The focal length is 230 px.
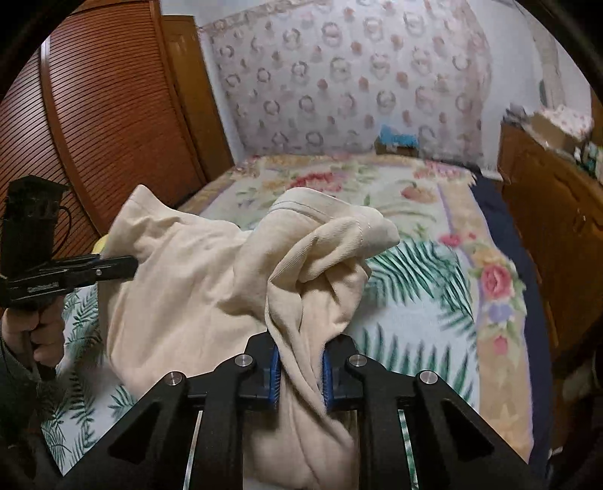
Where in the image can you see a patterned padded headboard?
(339, 75)

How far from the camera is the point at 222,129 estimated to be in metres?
1.81

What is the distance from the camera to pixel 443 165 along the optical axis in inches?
38.19

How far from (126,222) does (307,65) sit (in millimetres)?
1799

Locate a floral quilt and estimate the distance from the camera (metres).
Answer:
(339, 181), 0.983 metres

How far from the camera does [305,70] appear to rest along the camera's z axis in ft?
4.39

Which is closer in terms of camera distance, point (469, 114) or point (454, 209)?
point (454, 209)

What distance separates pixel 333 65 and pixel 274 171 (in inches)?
39.15

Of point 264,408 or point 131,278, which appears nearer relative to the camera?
point 264,408

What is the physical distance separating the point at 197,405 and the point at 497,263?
2.375 ft

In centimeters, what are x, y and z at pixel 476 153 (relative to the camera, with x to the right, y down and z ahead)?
(127.9, -75.9, 123.8)

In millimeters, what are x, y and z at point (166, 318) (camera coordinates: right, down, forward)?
(-97, 44, 147)

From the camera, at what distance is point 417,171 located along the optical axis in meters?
0.95

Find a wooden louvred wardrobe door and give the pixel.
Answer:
(94, 113)

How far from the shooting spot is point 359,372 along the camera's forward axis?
7.3 cm

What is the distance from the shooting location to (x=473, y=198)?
0.74m

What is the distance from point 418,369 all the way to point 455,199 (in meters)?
0.85

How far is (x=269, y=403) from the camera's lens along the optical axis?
0.07 meters

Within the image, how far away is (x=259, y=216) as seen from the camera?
87.4 cm

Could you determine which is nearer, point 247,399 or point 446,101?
point 247,399
